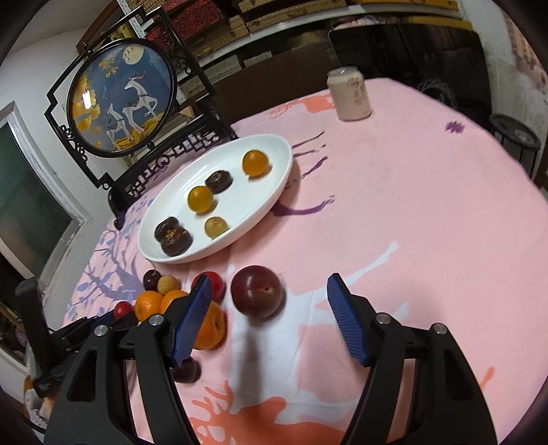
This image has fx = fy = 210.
Question: Coming at the drink can at pixel (349, 94) from the side opposite the large dark red plum at pixel (257, 291): is that the right or left in the camera image?
Answer: right

Question: To make the centring error on the black carved stand at pixel (119, 103) worse, should the camera be rotated right or left?
Answer: right

Question: Is the part of the black carved stand at pixel (119, 103) lost if only the right half of the frame is kept?
Answer: yes

Question: With y measured upward from the image's bottom edge, which of the large dark red plum at pixel (257, 291) or the drink can at pixel (349, 94) comes first when sorting by y ascending?
Answer: the large dark red plum

